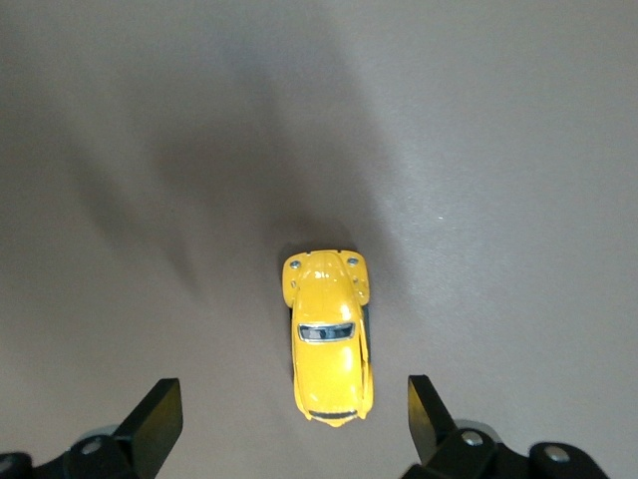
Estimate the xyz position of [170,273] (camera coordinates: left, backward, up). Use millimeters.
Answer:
(87, -221, -19)

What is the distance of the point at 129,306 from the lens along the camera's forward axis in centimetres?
22.7

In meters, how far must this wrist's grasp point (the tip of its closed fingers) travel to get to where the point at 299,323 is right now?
0.03

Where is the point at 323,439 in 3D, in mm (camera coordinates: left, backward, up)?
(-1, -237, -122)

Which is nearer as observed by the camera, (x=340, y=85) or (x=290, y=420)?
(x=340, y=85)

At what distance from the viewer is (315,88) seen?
195mm

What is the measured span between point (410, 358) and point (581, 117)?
155 millimetres

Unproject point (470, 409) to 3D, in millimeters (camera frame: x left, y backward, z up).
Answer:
(-88, -227, -100)

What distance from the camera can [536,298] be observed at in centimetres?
21.1

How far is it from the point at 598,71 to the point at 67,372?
34.0 centimetres

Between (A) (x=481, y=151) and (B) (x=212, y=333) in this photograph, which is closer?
(A) (x=481, y=151)

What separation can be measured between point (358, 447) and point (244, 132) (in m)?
0.20

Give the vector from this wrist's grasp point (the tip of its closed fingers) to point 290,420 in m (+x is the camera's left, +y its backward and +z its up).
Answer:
(0.008, -0.072, -0.050)

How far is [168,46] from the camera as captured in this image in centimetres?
19.5

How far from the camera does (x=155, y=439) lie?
0.408 feet

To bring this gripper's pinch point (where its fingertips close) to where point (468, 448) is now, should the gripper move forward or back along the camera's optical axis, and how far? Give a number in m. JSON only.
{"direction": "back", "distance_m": 0.064}

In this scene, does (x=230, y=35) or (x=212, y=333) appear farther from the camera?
(x=212, y=333)

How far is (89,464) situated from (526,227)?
0.683ft

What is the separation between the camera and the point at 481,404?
0.740 feet

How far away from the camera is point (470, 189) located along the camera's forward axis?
201mm

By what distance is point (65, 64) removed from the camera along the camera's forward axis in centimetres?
20.0

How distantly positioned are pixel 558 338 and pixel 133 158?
256 millimetres

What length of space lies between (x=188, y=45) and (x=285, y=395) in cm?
20.2

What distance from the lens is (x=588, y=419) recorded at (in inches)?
8.77

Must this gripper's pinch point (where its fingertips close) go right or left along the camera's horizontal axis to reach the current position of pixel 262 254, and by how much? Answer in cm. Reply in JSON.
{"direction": "left", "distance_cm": 2.2}
